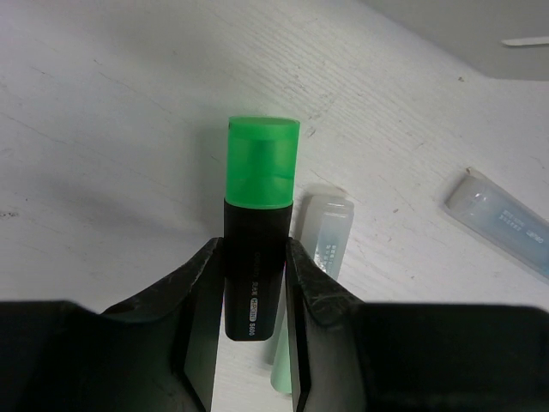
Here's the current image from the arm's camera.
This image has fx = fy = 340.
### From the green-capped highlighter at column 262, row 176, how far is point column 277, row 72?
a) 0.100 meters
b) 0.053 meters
b) 0.053 meters

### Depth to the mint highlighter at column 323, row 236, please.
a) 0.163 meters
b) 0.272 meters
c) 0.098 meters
a) 0.163 meters

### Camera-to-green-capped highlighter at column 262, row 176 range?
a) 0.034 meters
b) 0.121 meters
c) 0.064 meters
b) 0.121 meters

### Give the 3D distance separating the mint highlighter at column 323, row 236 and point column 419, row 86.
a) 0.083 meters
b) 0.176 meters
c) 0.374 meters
a) 0.083 meters

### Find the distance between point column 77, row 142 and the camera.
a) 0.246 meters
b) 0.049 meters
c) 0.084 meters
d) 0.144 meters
d) 0.144 meters

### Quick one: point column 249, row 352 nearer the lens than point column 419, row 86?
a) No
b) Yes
a) No

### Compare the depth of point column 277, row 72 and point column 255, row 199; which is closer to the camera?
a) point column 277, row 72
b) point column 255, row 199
b) point column 255, row 199

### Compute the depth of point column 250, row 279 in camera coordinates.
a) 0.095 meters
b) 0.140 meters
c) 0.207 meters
b) 0.140 meters

